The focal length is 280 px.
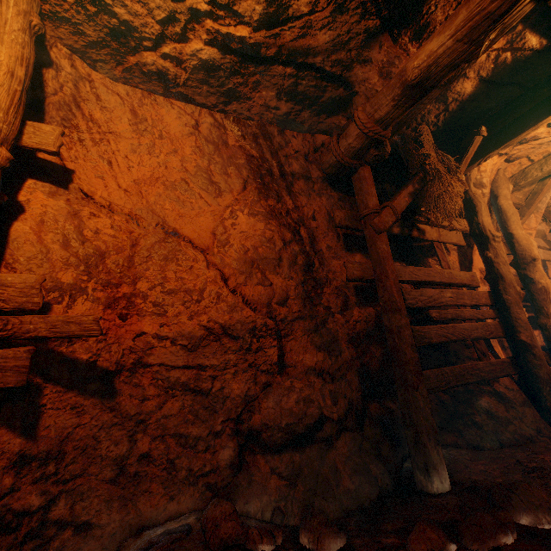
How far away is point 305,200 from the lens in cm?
388

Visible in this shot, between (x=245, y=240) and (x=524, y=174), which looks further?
(x=524, y=174)

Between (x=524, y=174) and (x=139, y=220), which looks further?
(x=524, y=174)

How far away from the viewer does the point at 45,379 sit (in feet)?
6.53

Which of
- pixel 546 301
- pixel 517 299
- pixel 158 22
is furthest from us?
pixel 546 301

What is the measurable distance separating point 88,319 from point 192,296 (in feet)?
3.02

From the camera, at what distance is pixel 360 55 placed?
3.15 metres

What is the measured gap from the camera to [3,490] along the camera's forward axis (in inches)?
66.5

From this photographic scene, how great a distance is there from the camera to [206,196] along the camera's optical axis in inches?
131

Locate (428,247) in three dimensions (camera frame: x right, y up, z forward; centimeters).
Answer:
(260, 48, 469)

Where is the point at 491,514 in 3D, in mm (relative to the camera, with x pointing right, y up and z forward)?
(1521, -1684, 1942)

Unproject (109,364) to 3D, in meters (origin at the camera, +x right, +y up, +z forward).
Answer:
(-1.40, -0.75, 2.33)

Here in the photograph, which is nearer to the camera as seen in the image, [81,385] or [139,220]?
[81,385]

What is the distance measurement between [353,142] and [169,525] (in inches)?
164

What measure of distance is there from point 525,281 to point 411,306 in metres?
3.11

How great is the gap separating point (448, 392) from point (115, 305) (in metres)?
4.44

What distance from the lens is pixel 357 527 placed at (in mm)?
2260

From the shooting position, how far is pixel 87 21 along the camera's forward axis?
258cm

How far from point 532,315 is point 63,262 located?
8.10m

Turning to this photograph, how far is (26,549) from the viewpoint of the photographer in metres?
1.70

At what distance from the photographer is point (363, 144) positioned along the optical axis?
3303mm

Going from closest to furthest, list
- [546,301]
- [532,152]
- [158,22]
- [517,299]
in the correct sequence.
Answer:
1. [158,22]
2. [517,299]
3. [546,301]
4. [532,152]

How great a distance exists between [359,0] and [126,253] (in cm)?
322
